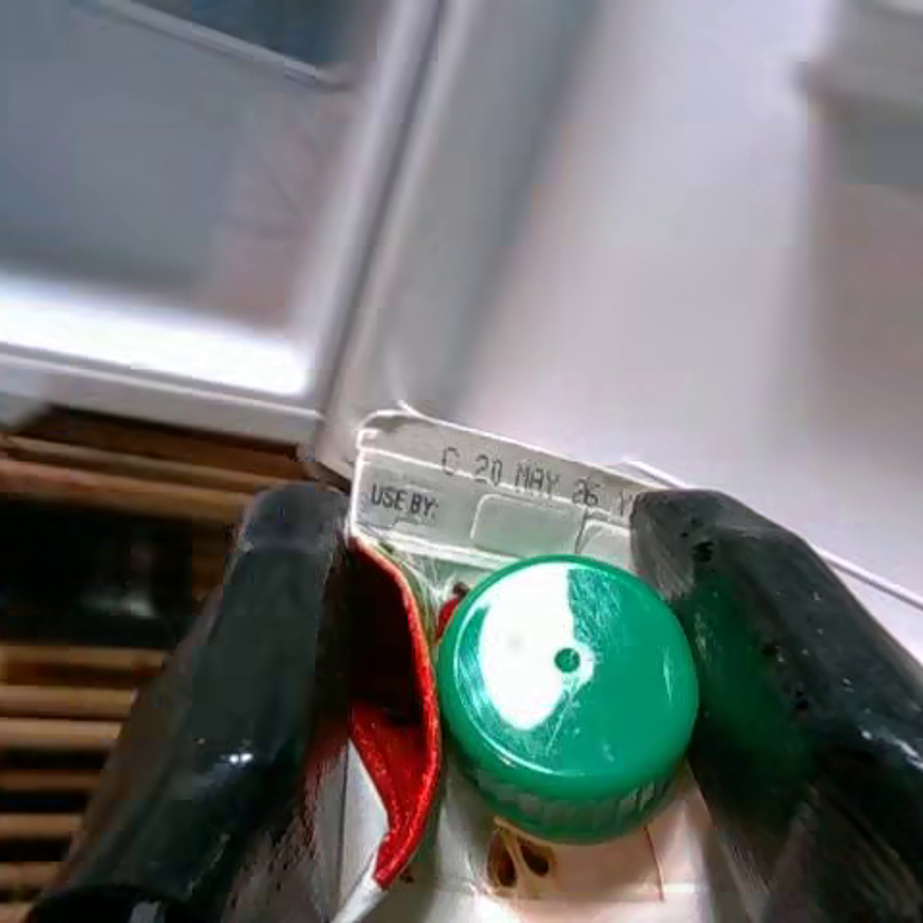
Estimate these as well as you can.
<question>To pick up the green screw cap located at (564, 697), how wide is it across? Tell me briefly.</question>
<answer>1.0 in</answer>
